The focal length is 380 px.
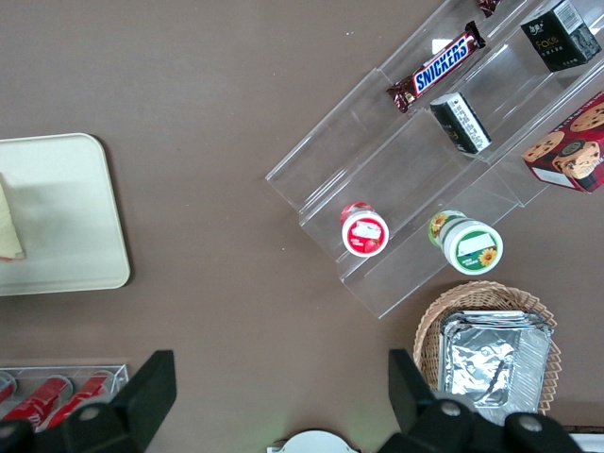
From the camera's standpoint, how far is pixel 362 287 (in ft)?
1.990

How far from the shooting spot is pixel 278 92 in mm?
556

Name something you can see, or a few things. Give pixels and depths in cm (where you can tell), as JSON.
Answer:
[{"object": "tray", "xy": [65, 217], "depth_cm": 61.7}, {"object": "sandwich", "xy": [8, 235]}]

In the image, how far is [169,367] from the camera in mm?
134

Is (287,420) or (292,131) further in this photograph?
(287,420)

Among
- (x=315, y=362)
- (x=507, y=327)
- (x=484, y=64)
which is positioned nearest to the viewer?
(x=484, y=64)

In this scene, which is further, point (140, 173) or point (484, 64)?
point (140, 173)

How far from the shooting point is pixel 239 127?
572 millimetres

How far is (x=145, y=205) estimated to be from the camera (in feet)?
1.996

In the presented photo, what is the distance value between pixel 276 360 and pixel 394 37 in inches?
22.15

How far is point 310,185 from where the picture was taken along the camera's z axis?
0.594m

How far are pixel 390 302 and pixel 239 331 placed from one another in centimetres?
27.1

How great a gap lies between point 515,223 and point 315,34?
42.5 cm

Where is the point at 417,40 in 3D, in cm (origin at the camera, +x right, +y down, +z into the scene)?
(15.5, -26.0, 53.3)

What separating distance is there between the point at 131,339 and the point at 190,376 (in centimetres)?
12.4

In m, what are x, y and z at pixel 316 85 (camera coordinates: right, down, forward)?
(0.013, -0.205, 0.554)

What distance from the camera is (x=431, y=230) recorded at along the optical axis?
17.67 inches

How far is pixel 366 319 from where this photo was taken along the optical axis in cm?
65.4
